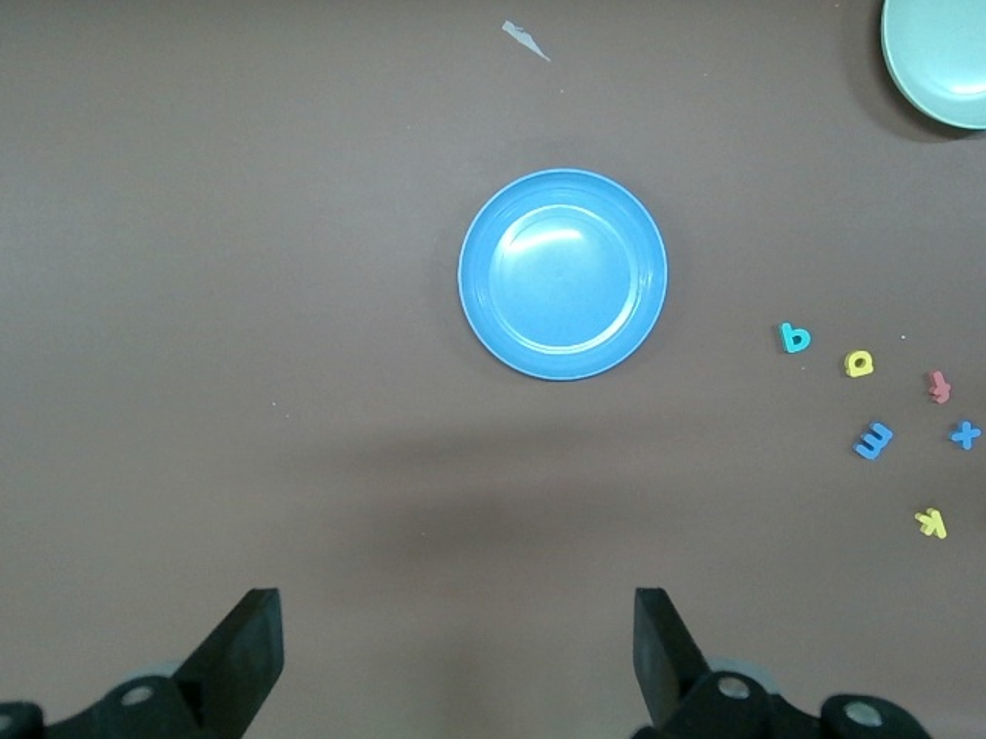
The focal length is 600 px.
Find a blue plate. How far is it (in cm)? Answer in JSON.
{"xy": [563, 262], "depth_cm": 57.6}
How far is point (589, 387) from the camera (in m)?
0.601
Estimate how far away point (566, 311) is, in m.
0.582
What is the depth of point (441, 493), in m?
0.612
